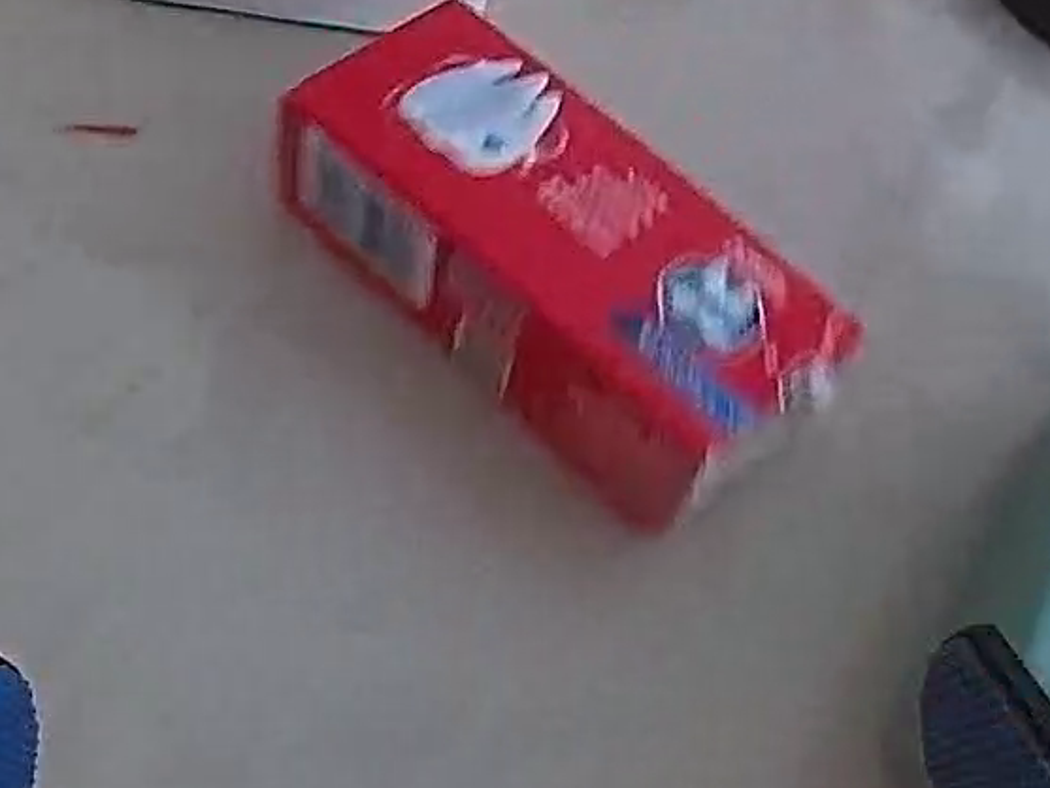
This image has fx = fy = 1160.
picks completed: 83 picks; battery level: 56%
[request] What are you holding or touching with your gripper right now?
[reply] I'm not holding or touching anything; my gripper is open and its fingertips are apart.
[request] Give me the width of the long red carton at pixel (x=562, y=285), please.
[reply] 0.054 m.
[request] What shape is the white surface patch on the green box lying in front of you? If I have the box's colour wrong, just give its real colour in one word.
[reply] Red
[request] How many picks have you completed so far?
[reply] I have completed 83 picks so far.
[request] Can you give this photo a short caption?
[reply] A printed box lies on a pale surface in a blurry view from a robot's gripper.
